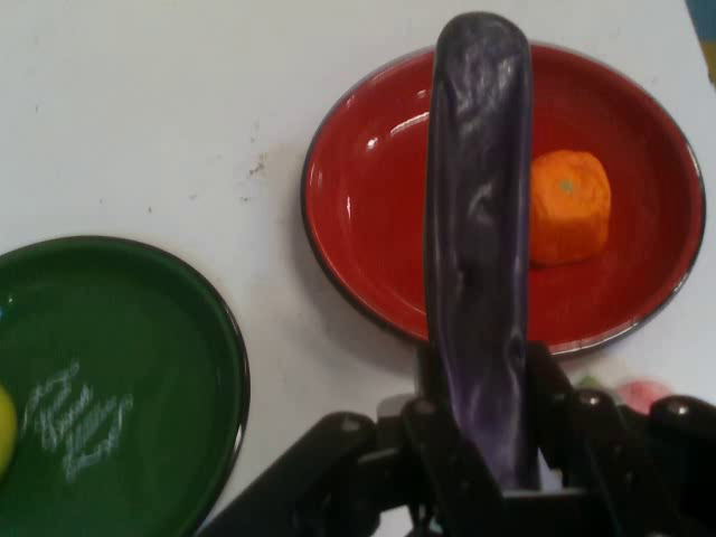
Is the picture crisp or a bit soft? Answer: The picture is a bit soft and grainy, without crisp fine detail.
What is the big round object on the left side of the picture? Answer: A green plate
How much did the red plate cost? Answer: The photo can't tell us that.
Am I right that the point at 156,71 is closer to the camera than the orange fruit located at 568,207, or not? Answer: No
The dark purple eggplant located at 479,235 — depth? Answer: 18.2 centimetres
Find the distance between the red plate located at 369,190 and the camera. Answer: 45.3 centimetres
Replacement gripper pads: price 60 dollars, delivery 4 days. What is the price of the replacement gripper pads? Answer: The replacement gripper pads cost 60 dollars.
